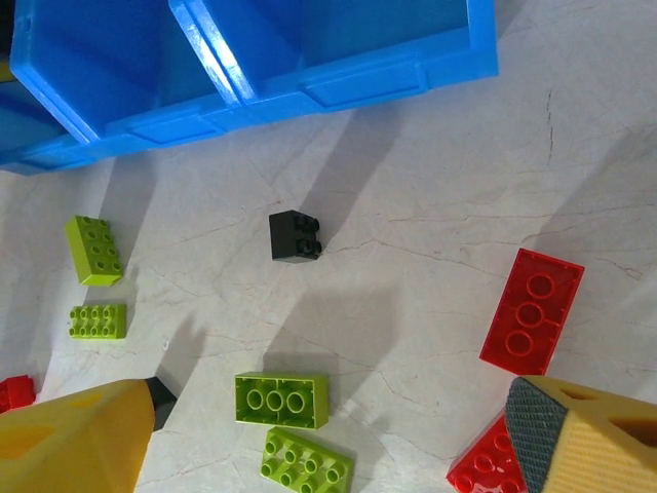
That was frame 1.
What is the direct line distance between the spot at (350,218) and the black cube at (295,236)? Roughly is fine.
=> approx 4 centimeters
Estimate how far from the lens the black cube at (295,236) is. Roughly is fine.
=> 27 centimeters, roughly.
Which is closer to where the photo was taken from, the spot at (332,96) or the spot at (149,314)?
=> The spot at (332,96) is nearer the lens.
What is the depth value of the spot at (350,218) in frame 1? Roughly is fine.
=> It's 28 centimeters away.
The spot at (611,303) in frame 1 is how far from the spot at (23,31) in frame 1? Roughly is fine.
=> About 41 centimeters.
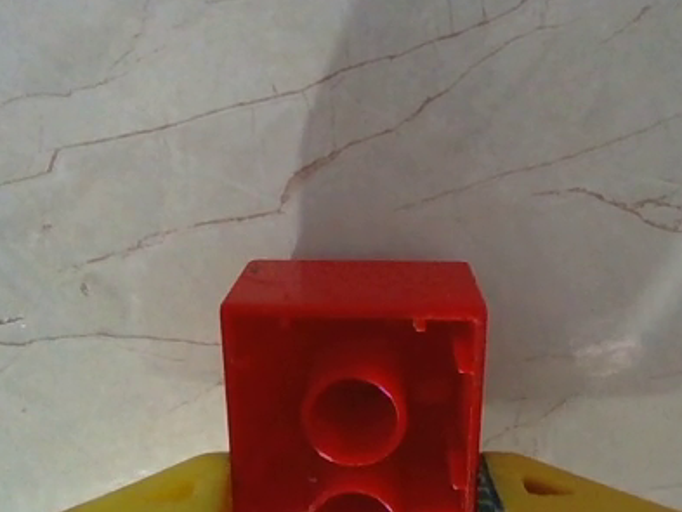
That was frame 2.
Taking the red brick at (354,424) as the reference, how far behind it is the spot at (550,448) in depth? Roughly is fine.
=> 2 centimeters behind.
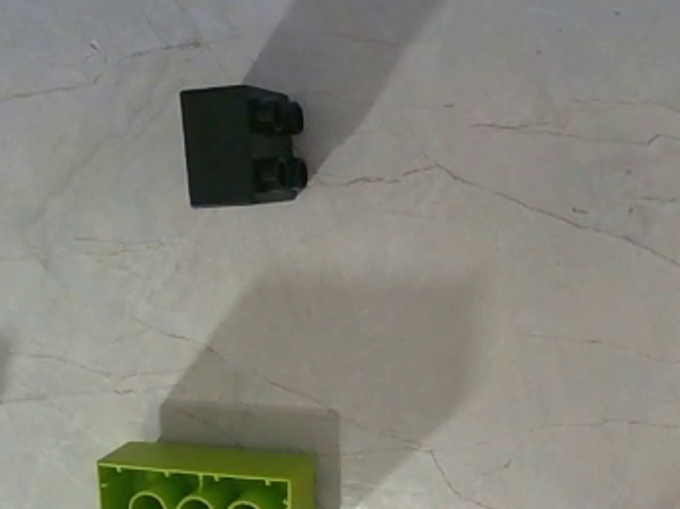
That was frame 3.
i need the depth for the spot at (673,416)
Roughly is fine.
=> About 21 centimeters from the camera.
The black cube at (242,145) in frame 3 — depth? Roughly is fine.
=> Close to 21 centimeters.
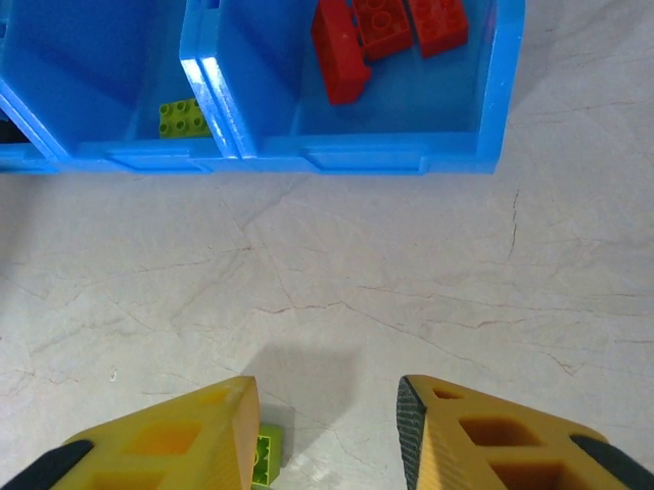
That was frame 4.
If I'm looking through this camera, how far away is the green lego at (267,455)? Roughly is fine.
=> 26 centimeters from the camera.
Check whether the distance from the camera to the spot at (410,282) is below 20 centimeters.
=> no
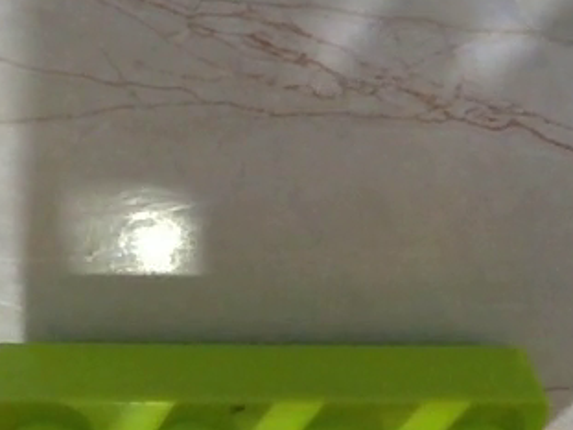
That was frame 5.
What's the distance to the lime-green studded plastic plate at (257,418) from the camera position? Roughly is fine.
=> It's roughly 8 centimeters from the lens.
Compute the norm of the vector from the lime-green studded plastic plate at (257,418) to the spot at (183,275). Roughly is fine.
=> ~2 centimeters
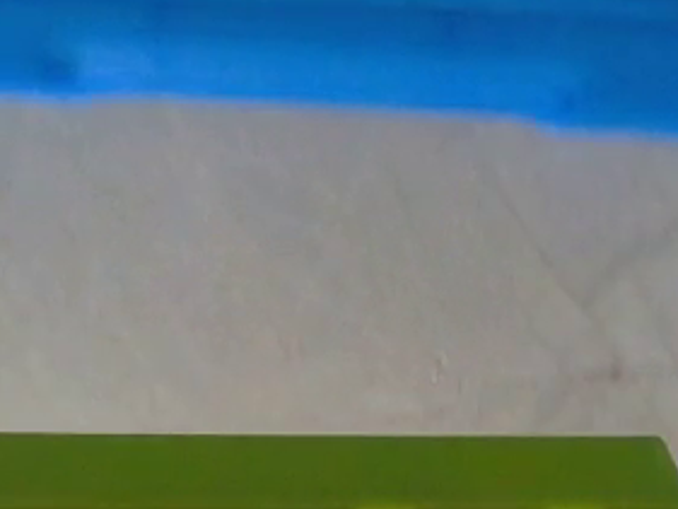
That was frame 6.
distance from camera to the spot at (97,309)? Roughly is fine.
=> Somewhere near 20 centimeters.
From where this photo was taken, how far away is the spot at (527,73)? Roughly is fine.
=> It's 13 centimeters away.
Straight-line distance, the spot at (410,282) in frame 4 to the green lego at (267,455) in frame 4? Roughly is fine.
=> approx 15 centimeters
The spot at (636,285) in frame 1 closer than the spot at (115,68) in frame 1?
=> yes
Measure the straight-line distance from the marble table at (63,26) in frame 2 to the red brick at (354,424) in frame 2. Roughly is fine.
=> Roughly 7 centimeters.
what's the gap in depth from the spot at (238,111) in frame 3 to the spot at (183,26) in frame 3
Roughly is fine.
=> My estimate is 4 centimeters.
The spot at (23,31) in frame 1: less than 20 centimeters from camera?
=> no
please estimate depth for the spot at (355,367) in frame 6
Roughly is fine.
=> Roughly 20 centimeters from the viewpoint.
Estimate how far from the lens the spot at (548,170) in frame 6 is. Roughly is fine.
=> Estimated at 19 centimeters.
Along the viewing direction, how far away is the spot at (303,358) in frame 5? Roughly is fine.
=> The camera is 8 centimeters from the spot at (303,358) in frame 5.
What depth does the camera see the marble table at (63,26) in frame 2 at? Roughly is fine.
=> About 10 centimeters.
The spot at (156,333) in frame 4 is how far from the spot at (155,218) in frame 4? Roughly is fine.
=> They're about 9 centimeters apart.
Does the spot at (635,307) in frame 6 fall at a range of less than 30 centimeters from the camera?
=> yes
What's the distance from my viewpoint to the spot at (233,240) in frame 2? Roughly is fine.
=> I'd estimate 10 centimeters.
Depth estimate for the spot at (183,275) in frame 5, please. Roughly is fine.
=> 8 centimeters or so.
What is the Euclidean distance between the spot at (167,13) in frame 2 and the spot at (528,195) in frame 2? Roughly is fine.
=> 6 centimeters or so.
